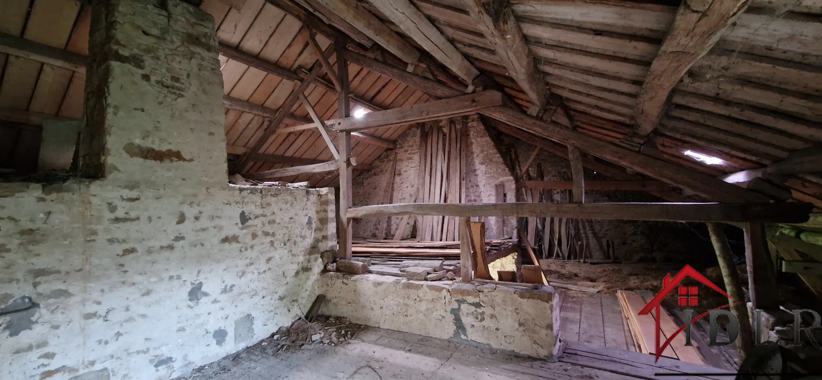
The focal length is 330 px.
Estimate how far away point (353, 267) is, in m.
4.129
